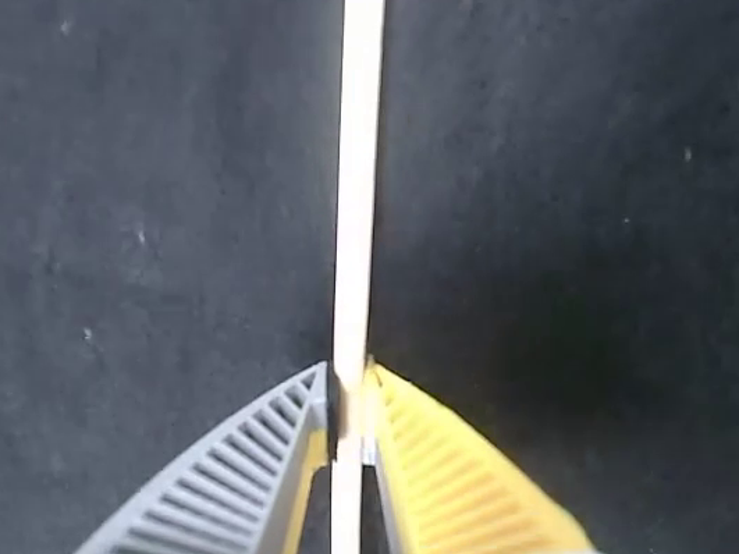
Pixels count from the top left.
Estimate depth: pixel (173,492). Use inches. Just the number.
3.6
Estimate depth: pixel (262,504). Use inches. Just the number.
3.6
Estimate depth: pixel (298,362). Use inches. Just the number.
5.0
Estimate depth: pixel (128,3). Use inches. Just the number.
4.1
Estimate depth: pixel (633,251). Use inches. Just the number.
4.4
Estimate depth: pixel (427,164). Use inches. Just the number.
4.3
